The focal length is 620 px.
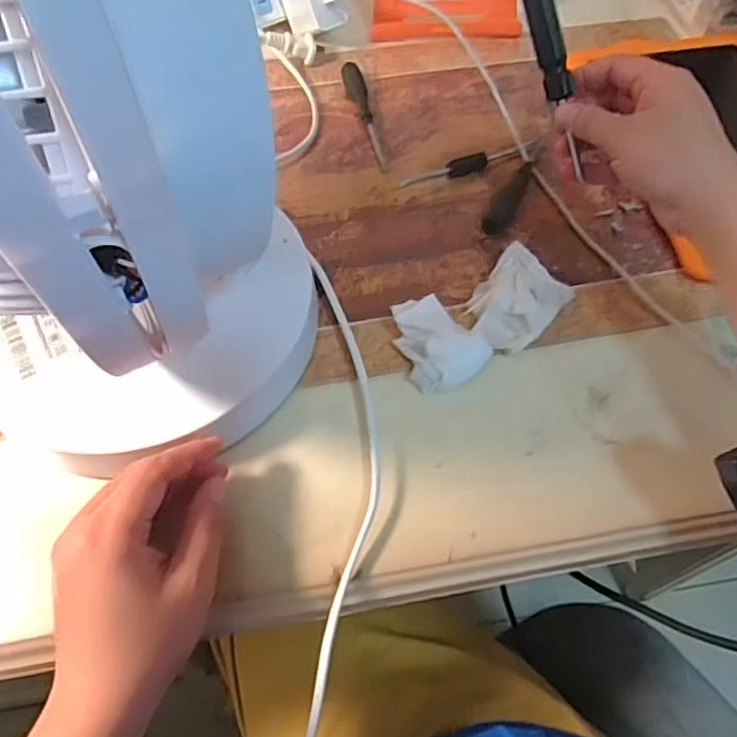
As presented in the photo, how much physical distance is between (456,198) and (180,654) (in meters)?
0.349

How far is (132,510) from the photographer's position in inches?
11.27

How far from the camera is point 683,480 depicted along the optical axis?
35.4cm

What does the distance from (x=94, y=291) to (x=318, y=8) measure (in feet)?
1.387

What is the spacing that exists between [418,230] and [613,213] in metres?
0.149

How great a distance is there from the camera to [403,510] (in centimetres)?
35.2

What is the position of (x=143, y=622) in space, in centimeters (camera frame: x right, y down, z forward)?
(-9.6, 10.8, 27.5)

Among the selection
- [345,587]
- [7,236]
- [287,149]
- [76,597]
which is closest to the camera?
[7,236]

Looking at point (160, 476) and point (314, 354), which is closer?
point (160, 476)

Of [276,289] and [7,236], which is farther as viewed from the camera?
[276,289]

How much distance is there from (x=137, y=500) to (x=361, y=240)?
24.1 cm

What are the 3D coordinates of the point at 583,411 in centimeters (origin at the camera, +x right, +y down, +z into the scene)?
(13.3, 2.6, 37.9)

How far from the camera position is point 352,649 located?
469 mm

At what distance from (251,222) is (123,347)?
0.072m

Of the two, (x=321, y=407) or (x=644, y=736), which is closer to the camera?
(x=321, y=407)

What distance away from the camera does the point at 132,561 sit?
0.277 m

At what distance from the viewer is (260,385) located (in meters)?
0.353

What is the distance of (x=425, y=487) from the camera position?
1.176 ft

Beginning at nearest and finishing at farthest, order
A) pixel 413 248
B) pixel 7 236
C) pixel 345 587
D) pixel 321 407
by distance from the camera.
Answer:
pixel 7 236 < pixel 345 587 < pixel 321 407 < pixel 413 248

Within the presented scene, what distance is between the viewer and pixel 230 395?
1.141ft

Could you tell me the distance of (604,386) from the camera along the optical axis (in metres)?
0.388

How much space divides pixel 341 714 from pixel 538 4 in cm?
47.2

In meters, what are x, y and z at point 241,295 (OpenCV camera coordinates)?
(-0.078, -0.045, 0.382)
